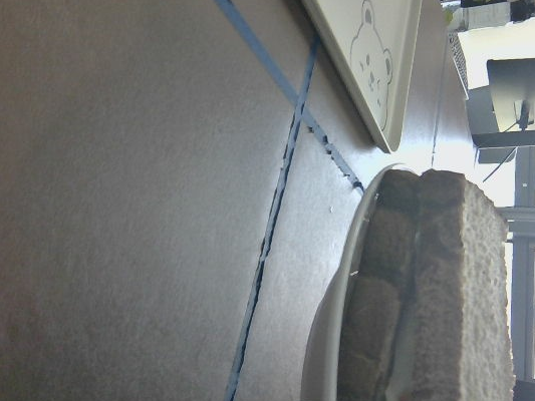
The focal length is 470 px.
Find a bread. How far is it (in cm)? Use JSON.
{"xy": [454, 339], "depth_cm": 14.0}
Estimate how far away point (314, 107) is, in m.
0.330
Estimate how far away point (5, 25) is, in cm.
14.0
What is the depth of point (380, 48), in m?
0.458
